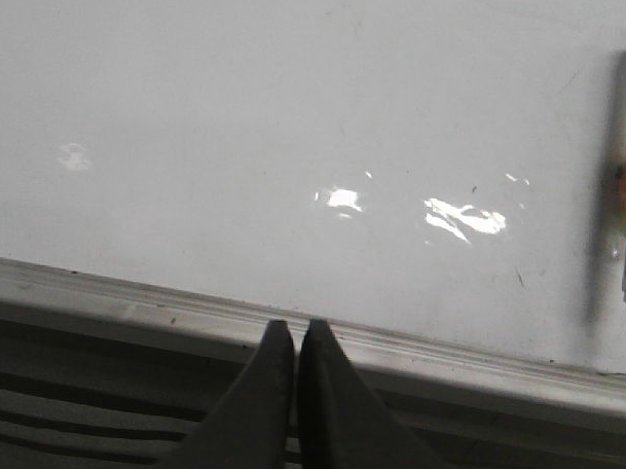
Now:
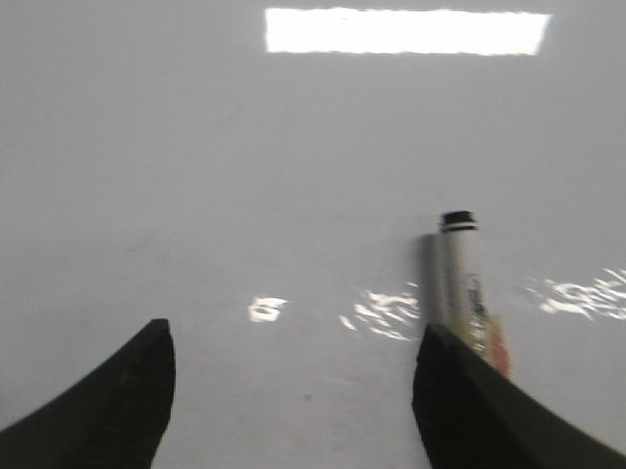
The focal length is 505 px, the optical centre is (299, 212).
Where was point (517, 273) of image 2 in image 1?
out of view
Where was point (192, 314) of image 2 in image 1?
[375, 86]
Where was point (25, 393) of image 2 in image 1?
[219, 128]
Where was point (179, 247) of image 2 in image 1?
[373, 17]
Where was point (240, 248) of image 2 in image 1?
[432, 29]
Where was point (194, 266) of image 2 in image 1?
[384, 40]
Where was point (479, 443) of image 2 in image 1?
on the gripper
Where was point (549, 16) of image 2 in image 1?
out of view
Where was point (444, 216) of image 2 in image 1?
out of view
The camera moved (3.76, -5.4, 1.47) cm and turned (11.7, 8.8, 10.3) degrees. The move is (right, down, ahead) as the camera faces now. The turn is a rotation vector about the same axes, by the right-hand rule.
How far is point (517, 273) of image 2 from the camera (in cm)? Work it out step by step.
Match in image 1: out of view, so can't triangulate
Estimated depth ≈ 24.1 cm
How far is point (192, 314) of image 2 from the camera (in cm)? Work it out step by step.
Match in image 1: (375, 86)
Lens distortion: small
Corrected for the turn = (375, 86) rotated by (-11.7, -8.8, -10.3) degrees = (282, 188)
Parallax in y = 188 - 314 = -126 px
Pixels from centre = 188 - 212 = -24 px
Depth = (focal length · move down - pixels from centre · move ahead) / parallax = (505 · (-5.4) - (-24) · 1.47) / (-126) = (-2727 - (-35.28)) / (-126) = -2691.72 / (-126) = 21.4 cm
